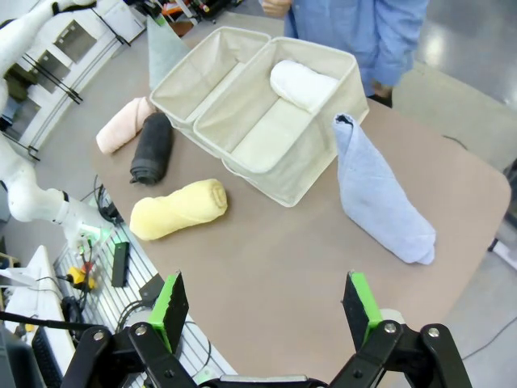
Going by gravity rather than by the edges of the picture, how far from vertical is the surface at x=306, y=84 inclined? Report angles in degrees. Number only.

63

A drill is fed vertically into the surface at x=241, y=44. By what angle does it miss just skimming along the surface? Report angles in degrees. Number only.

6

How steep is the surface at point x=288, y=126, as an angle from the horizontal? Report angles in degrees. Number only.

1

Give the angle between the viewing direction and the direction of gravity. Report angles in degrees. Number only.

33

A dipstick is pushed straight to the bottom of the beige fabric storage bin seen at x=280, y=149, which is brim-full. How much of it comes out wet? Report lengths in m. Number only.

0.139

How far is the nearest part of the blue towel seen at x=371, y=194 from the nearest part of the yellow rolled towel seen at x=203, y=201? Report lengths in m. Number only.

0.233

